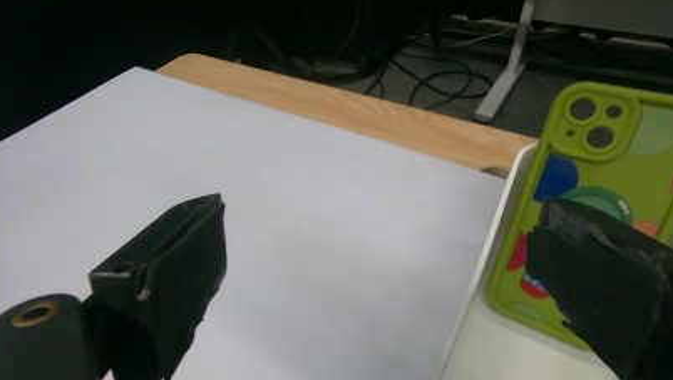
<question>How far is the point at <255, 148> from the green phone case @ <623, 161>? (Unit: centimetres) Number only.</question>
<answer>32.0</answer>
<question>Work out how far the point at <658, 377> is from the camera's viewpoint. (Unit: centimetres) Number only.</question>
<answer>6.1</answer>
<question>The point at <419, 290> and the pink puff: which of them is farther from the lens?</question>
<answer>not in the image</answer>
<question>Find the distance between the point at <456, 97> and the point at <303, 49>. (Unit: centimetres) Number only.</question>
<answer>68.3</answer>
